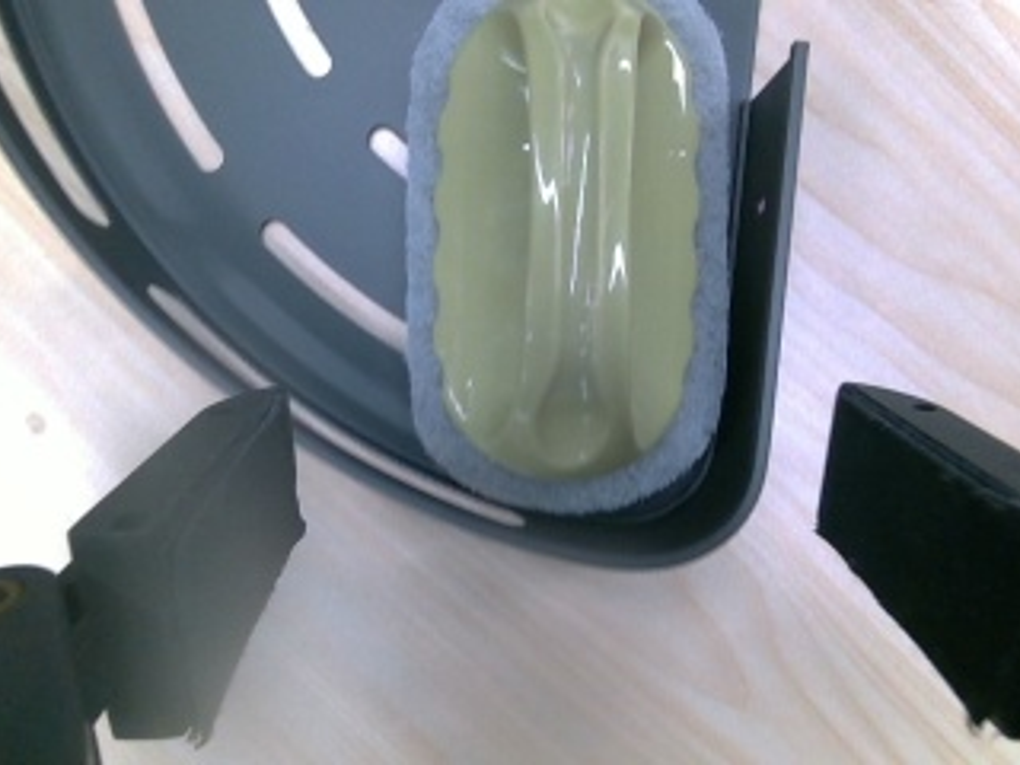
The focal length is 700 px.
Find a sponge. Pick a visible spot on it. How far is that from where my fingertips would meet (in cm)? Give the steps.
Where the fingertips would meet: at (551, 422), depth ≈ 11.2 cm
Sponge: at (568, 116), depth ≈ 15.0 cm
Forward = object depth − fingertip depth = 15.0 − 11.2 = 3.8 cm
Right of the fingertips ≈ 0.7 cm
Down from the fingertips ≈ -6.4 cm
Total distance = √(forward² + right² + down²) = √(3.8² + 0.7² + (-6.4)²) = 7.5 cm
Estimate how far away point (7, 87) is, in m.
0.195
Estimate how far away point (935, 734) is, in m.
0.202
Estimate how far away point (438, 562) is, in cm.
20.1
